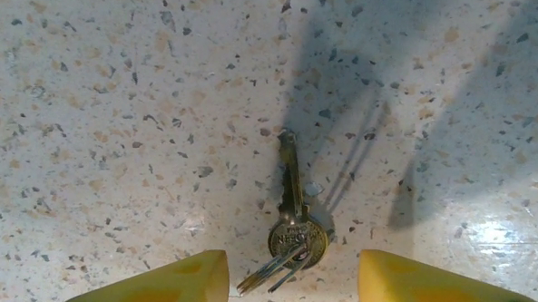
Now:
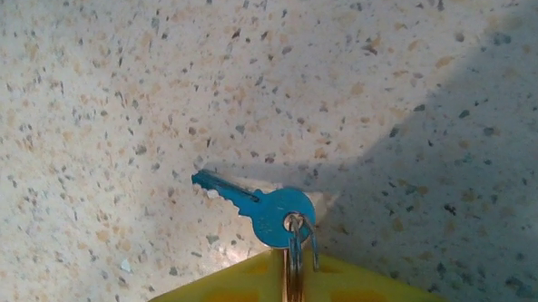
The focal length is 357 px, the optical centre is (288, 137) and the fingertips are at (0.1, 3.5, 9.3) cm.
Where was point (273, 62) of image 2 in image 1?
[344, 28]
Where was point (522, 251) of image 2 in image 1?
out of view
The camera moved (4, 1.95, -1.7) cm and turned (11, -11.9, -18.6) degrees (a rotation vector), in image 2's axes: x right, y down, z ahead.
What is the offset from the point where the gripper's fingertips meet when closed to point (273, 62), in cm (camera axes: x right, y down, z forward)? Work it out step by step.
Same point in image 1: (344, 28)
Lens distortion: small
Without the rotation = (344, 28) rotated by (-11, 11.9, 18.6) degrees = (442, 130)
Parallax in x = 442 - 273 = 169 px
Pixels from centre = 442 - 288 = 154 px
Depth = (focal length × move right - pixels from centre × move ahead) / parallax = (357 × 4 - 154 × (-1.7)) / 169 = (1428 - (-261.8)) / 169 = 1689.8 / 169 = 10.0 cm
Right of the camera = (x - centre x) × depth / focal length = (273 - 288) × 10.0 / 357 = -0.4 cm
Down from the camera = (y - centre y) × depth / focal length = (62 - 137) × 10.0 / 357 = -2.1 cm
Offset = (right, down, depth) - fingertips = (-0.4, -2.1, 10.0) - (0.1, 3.5, 9.3) = (-0.5, -5.6, 0.7) cm
Between the fingers? no
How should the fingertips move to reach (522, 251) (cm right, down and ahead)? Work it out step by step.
Same point in image 1: out of view, so can't triangulate
Depth ≈ 7.8 cm
Right of the camera = (x - centre x) × depth / focal length = (522 - 288) × 7.8 / 357 = 5.1 cm
Down from the camera = (y - centre y) × depth / focal length = (251 - 137) × 7.8 / 357 = 2.5 cm
Offset = (right, down, depth) - fingertips = (5.1, 2.5, 7.8) - (0.1, 3.5, 9.3) = (5.0, -1.0, -1.5) cm
Between the fingers? no
